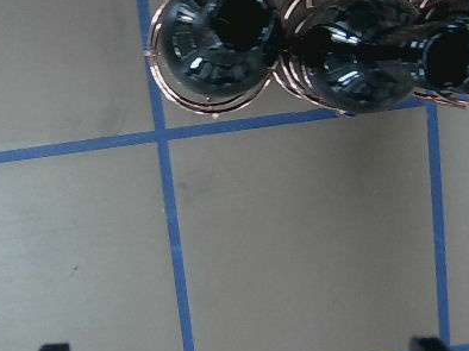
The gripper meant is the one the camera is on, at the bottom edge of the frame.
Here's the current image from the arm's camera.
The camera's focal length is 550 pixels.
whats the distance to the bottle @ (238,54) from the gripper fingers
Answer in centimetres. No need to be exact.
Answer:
The gap is 18 centimeters.
